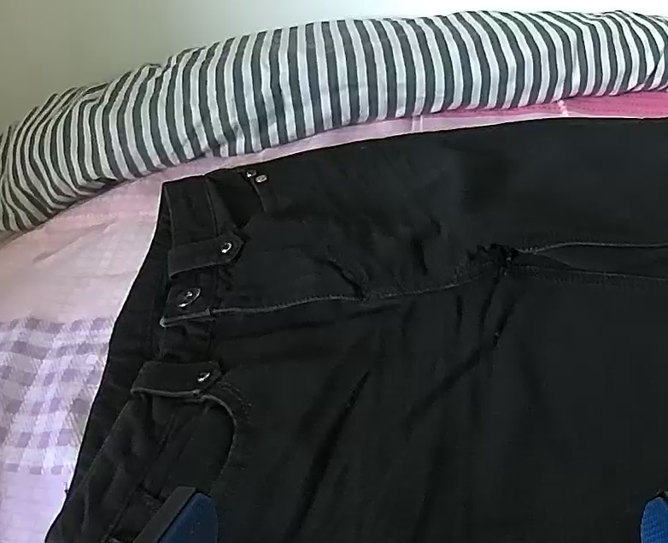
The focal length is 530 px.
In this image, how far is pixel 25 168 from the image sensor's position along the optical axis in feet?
1.711

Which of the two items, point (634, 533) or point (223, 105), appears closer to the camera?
point (634, 533)

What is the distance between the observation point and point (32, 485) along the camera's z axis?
0.949 ft

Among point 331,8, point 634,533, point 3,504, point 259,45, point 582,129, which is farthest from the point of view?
point 331,8

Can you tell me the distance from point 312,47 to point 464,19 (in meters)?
0.169

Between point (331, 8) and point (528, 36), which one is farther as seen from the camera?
point (331, 8)

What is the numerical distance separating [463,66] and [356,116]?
11.5cm

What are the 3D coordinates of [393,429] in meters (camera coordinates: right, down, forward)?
(0.029, 0.080, 0.258)

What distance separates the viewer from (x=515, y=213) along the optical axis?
347 mm

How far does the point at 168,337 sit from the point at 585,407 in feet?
0.854

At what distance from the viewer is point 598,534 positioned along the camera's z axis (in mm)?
192

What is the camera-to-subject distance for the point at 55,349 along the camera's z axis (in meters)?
0.381

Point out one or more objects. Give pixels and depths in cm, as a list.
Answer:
- striped grey-and-white blanket (391, 79): 48.4 cm

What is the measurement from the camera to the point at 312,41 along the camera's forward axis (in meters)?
0.510

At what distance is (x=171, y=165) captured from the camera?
20.81 inches

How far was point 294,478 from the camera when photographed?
0.806ft

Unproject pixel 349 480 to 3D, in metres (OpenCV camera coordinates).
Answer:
(0.006, 0.100, 0.241)

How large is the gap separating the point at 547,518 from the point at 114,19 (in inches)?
28.34
